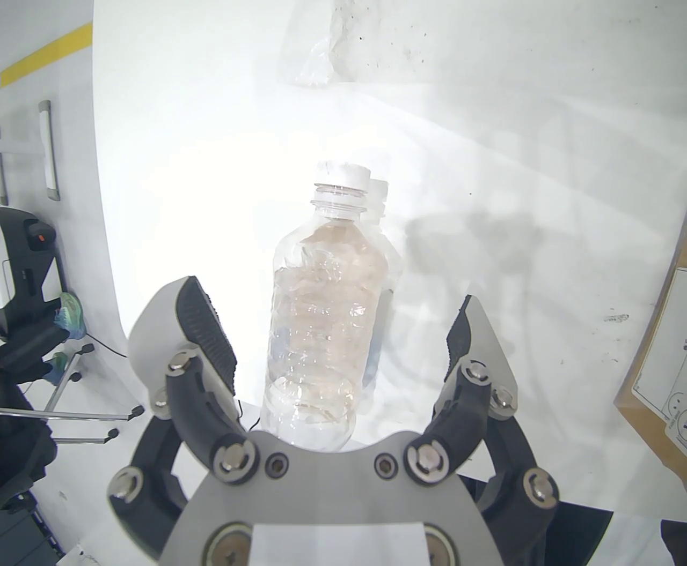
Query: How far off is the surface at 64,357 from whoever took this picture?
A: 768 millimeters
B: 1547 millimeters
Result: B
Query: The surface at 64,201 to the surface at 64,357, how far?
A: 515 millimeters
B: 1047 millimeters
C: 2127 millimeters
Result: B
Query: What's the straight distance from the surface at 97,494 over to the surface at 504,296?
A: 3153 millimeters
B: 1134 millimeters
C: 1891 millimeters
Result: A
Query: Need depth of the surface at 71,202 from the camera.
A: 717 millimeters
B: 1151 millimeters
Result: B
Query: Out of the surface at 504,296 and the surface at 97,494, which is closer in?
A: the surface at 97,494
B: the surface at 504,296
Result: B
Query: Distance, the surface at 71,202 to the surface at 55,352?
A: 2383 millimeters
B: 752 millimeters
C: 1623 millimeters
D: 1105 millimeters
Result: D
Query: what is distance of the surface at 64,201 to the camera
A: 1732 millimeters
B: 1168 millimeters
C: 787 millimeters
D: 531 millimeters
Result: B
